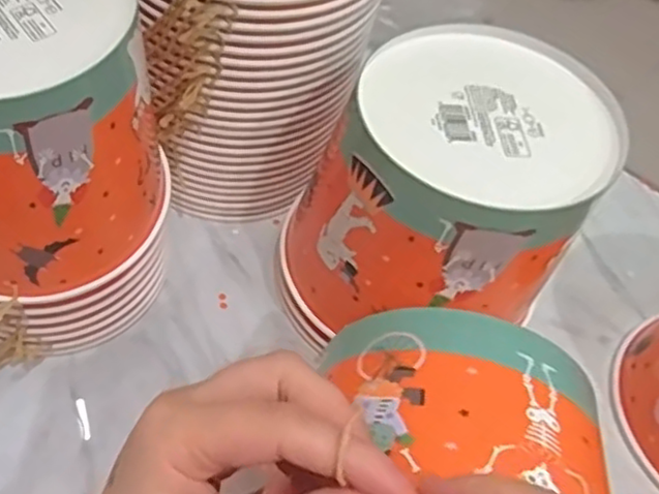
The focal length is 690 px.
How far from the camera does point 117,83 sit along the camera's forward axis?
0.301m

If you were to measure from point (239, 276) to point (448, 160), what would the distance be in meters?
0.175

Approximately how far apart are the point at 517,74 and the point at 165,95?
0.638 feet

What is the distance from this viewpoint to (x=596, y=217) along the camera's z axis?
0.573m

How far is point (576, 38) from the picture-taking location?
0.574 metres

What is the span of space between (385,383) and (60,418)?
8.00 inches

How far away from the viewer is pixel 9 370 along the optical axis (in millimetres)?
401

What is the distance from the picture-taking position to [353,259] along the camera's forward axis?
1.304ft

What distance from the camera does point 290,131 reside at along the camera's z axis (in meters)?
0.443

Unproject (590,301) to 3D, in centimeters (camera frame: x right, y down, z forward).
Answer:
(16.7, 3.8, 52.6)

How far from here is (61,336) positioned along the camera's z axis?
39.6 centimetres

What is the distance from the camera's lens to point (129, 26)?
29.8 centimetres

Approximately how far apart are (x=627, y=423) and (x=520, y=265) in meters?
0.159

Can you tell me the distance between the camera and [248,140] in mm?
442

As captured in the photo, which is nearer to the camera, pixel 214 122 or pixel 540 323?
pixel 214 122

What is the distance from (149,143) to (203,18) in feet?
0.231

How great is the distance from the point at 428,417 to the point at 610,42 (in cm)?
37.4

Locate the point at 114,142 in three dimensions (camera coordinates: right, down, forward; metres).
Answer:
(-0.104, -0.051, 0.320)

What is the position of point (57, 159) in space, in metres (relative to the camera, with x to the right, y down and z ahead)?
(-0.124, -0.040, 0.297)
